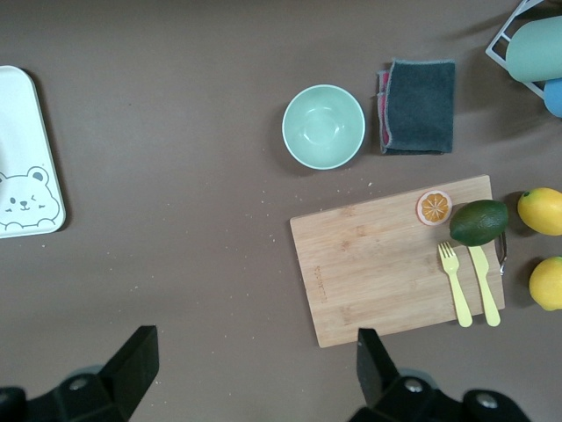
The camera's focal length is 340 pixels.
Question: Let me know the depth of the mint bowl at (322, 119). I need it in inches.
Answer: 20.6 in

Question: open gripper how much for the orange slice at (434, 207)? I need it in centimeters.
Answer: 5.6 cm

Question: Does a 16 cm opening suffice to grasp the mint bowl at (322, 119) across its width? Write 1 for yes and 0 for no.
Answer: 1

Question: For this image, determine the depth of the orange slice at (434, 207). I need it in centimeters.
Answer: 54.4 cm

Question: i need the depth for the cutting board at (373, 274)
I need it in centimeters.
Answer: 57.0 cm

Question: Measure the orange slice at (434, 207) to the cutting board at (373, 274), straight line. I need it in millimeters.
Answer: 147 mm

